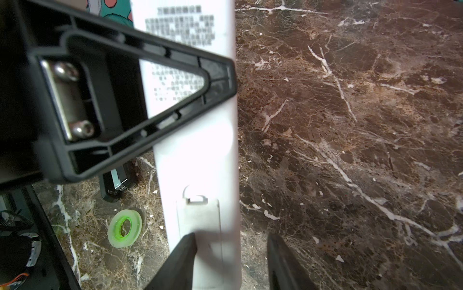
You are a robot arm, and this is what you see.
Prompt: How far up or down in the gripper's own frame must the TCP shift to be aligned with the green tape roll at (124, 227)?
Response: 13.6 cm down

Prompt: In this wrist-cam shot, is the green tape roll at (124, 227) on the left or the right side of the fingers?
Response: left

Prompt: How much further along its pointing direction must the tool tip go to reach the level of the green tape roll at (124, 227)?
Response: 12.3 cm

